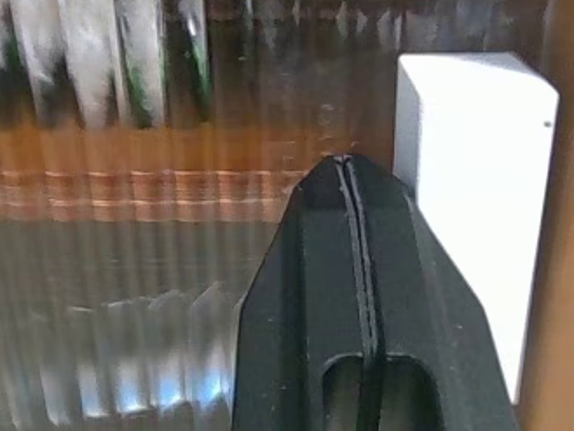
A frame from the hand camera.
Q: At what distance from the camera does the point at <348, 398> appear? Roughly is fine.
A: Close to 70 mm.
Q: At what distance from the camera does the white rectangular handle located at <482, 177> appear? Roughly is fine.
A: Close to 93 mm.
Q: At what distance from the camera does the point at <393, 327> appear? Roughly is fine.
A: Close to 69 mm.
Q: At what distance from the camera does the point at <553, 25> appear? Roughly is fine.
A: Close to 95 mm.
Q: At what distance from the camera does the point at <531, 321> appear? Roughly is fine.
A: Close to 113 mm.
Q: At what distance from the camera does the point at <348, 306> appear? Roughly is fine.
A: Close to 71 mm.
